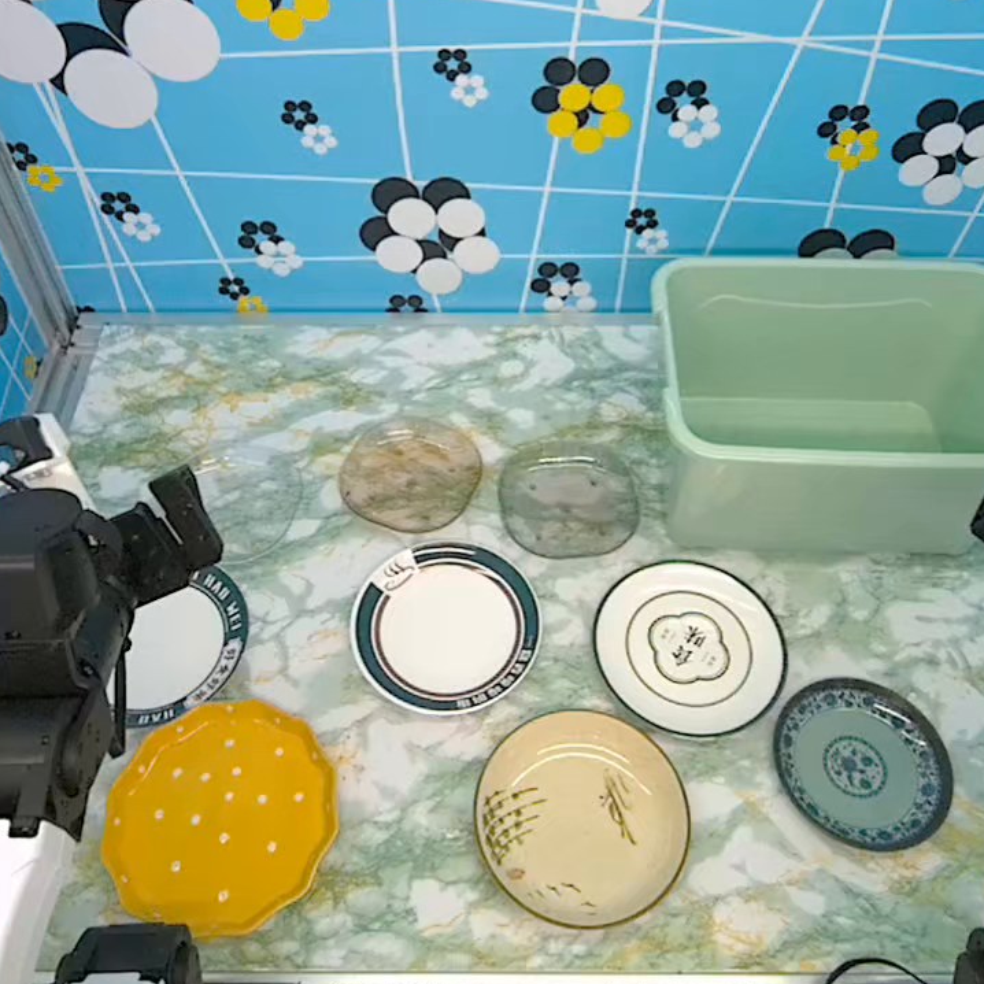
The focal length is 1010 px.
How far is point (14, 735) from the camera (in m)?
0.490
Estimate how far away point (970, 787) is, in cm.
87.3
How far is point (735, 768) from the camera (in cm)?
88.5
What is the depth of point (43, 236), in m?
1.172
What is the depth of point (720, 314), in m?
1.091
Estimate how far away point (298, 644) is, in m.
0.960
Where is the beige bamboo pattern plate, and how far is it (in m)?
(583, 817), 0.855 m
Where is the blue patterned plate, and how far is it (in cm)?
(858, 758), 88.4 cm
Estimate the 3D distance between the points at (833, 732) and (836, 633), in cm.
10.6
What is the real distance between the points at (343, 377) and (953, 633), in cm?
69.3
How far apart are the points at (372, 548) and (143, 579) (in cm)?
39.6
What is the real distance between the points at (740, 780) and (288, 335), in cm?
70.4
